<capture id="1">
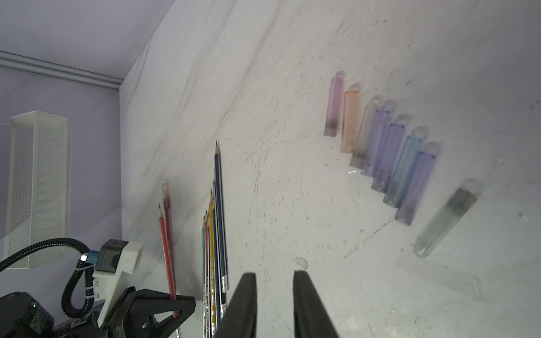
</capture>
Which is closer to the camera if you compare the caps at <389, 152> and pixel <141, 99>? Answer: caps at <389, 152>
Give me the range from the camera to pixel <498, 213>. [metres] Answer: 0.128
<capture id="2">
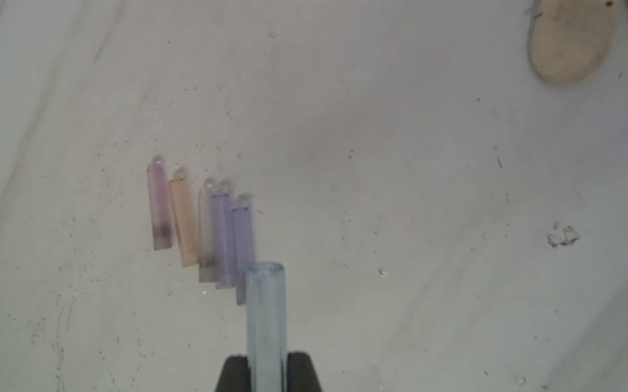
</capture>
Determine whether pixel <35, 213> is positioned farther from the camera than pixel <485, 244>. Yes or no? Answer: yes
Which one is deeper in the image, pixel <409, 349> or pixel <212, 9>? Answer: pixel <212, 9>
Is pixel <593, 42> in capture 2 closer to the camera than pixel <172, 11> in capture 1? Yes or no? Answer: yes
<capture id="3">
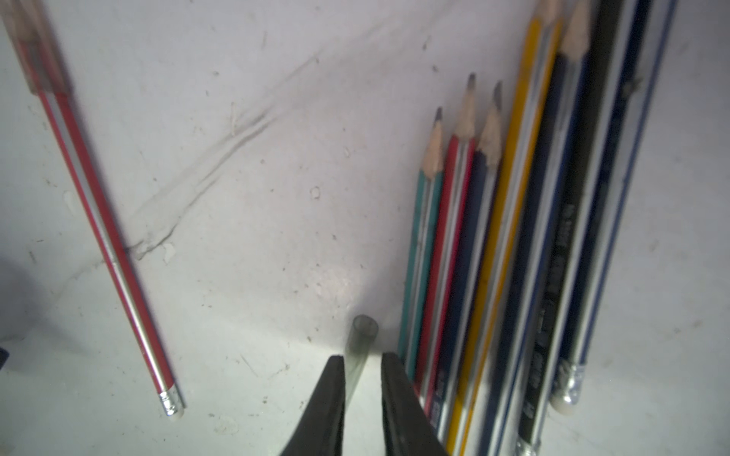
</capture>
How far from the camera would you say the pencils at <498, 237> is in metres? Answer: 0.076
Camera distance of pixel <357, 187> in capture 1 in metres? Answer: 0.184
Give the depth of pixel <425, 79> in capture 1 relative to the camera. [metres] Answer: 0.149
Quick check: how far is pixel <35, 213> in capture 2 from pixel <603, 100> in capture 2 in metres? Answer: 0.327
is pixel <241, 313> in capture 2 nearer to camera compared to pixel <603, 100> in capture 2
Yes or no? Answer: no
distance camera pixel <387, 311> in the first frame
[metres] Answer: 0.171
